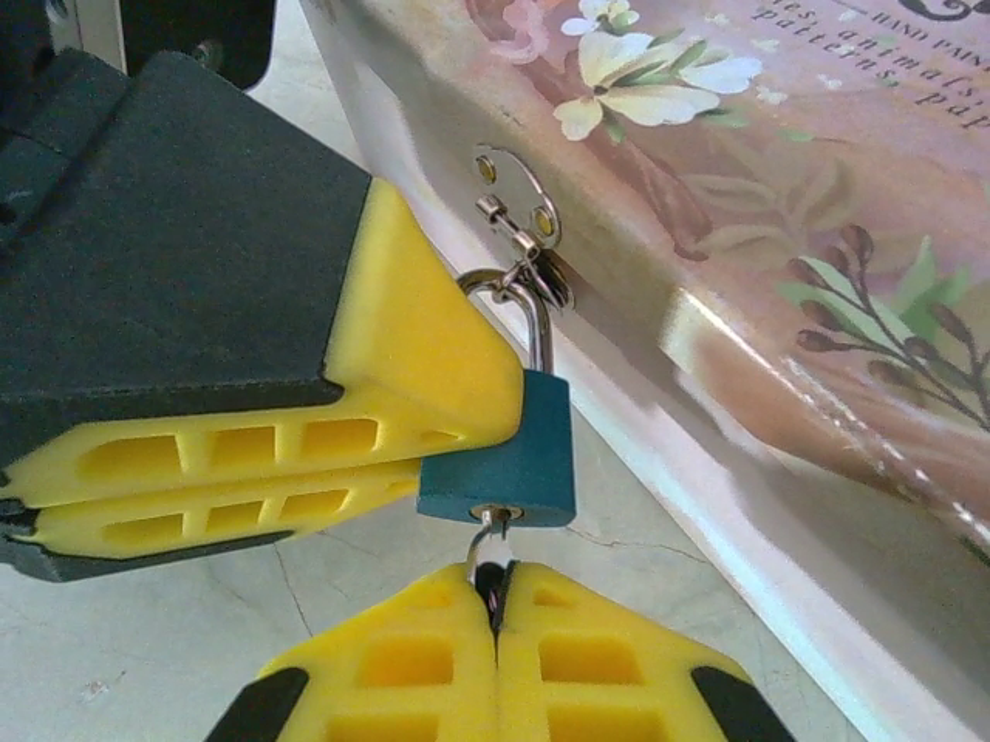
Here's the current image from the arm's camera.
Which side of the pink illustrated tin at pixel [774, 186] do I nudge, left or right, so it ends up farther from the middle of the image?
=> left
Compared with panning right, does panning the camera left carry more or less chance of the pink illustrated tin at pixel [774, 186] blocking the middle of the view?
=> less
